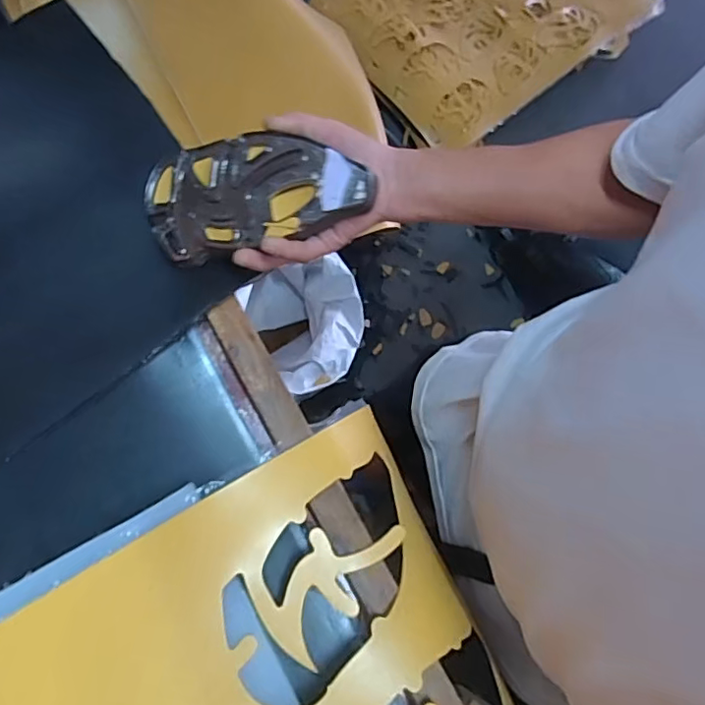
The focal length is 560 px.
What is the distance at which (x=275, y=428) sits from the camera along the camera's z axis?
1.636ft

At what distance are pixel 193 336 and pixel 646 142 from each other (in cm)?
38.5

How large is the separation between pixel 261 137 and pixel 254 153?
0.052ft

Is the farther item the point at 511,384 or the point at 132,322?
the point at 132,322

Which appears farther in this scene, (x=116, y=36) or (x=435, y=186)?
(x=116, y=36)

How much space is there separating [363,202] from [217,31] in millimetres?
1088

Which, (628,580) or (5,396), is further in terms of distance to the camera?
(5,396)

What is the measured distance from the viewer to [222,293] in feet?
1.71

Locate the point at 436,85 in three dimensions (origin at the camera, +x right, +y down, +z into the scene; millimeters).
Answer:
(217, -720, 1473)

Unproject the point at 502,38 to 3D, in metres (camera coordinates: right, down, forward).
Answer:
(0.412, -0.879, 1.540)

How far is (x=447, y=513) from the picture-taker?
0.61 meters

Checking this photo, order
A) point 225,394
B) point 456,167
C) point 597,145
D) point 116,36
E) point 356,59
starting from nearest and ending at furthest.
point 597,145 < point 456,167 < point 225,394 < point 116,36 < point 356,59

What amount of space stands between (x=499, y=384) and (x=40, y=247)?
44.8 centimetres

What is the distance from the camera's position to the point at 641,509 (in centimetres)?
28.4

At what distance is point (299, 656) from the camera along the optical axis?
1.539ft

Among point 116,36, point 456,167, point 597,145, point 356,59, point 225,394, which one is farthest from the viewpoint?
point 356,59

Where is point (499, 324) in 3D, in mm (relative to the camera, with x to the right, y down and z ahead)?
(380, -83, 1545)

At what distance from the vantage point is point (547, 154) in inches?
17.09

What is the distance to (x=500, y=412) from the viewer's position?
452mm

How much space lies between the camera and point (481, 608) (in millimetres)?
582

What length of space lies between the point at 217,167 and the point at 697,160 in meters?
0.37

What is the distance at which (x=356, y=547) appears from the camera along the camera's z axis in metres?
0.49

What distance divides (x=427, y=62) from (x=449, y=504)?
129.0 cm
